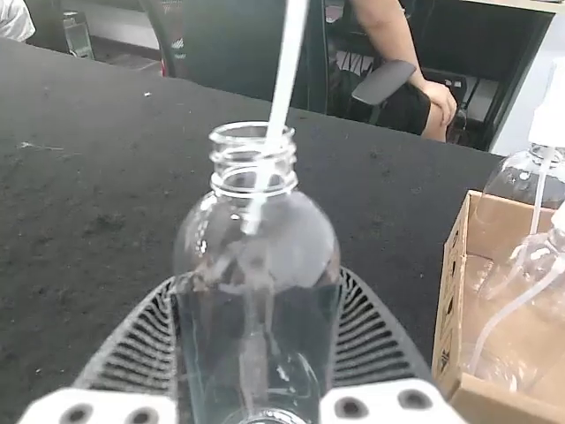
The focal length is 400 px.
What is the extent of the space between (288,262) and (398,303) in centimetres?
16.3

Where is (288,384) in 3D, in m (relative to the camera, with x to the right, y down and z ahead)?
(0.004, 0.061, 0.139)

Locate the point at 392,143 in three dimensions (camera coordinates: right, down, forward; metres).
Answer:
(0.116, -0.065, 0.405)

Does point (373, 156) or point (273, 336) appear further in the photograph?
point (373, 156)

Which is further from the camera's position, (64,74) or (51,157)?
(64,74)

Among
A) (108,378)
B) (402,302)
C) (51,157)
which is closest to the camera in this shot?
(108,378)

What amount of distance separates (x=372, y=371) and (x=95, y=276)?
0.724 ft

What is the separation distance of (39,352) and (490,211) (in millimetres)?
281

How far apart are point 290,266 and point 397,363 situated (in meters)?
0.04

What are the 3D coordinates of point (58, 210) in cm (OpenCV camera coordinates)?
(-17.4, 0.2, 32.1)

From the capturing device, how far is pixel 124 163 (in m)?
0.37

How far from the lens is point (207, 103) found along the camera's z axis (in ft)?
1.52

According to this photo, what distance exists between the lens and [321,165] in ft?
1.23

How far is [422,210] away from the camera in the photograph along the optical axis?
329mm

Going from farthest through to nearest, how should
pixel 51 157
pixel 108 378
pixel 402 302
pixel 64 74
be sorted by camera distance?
pixel 64 74
pixel 51 157
pixel 402 302
pixel 108 378

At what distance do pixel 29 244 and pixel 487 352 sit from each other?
1.023 feet

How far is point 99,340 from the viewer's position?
236mm

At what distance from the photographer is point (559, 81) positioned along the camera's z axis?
0.20m

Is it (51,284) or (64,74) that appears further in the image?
(64,74)

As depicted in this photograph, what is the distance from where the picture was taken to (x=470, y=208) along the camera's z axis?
260 mm

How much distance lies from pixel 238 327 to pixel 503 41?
164.8 cm

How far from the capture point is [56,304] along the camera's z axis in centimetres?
25.4

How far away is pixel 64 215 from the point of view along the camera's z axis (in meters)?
0.32
